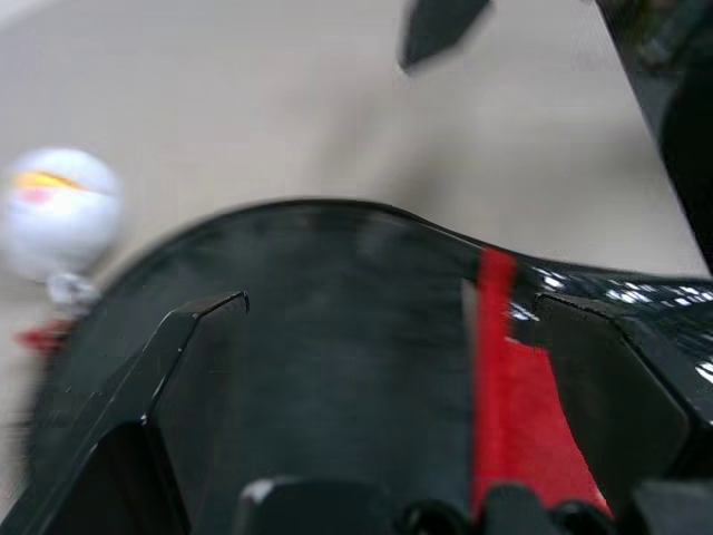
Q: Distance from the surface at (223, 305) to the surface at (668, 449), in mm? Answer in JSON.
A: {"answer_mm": 79}
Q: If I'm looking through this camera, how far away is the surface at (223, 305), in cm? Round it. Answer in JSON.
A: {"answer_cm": 9}
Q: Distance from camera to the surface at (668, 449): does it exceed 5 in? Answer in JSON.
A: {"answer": false}
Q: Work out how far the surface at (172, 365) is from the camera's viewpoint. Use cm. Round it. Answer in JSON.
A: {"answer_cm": 7}
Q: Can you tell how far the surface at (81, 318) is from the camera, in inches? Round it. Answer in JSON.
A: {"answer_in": 8}
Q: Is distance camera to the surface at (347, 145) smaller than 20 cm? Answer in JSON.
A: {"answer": false}
